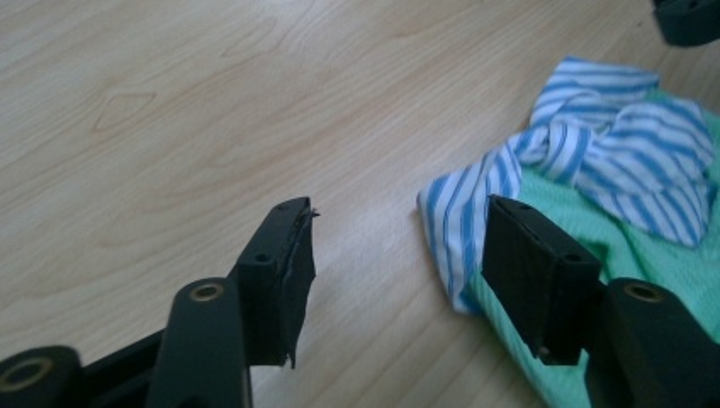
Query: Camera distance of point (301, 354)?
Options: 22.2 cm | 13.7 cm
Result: 13.7 cm
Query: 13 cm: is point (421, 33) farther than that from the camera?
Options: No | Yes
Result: Yes
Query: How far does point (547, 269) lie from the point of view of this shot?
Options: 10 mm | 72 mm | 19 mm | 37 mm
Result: 72 mm
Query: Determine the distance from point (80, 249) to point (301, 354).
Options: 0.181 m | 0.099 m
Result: 0.099 m
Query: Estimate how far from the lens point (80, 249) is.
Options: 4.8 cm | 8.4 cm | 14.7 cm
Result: 14.7 cm
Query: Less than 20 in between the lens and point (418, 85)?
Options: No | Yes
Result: Yes
